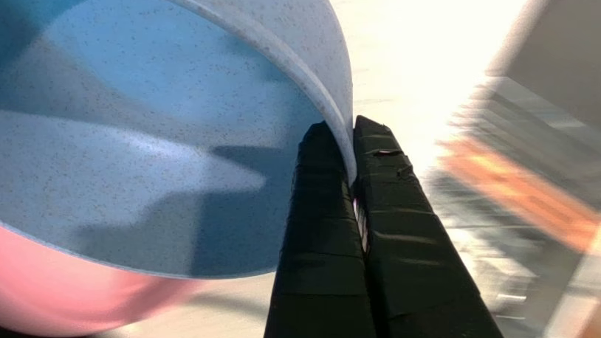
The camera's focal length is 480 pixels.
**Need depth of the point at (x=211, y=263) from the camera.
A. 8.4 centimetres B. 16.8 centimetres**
B

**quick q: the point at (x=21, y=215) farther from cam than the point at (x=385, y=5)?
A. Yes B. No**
B

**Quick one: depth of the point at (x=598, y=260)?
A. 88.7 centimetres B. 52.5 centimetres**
B

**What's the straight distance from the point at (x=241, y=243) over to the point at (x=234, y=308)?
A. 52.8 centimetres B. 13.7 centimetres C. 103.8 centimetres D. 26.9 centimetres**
B

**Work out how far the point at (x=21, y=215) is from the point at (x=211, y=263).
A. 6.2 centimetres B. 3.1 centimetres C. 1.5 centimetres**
A

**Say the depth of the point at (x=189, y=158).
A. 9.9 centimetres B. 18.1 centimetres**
B

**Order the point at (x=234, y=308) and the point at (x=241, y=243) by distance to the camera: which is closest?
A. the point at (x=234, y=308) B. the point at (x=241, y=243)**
B

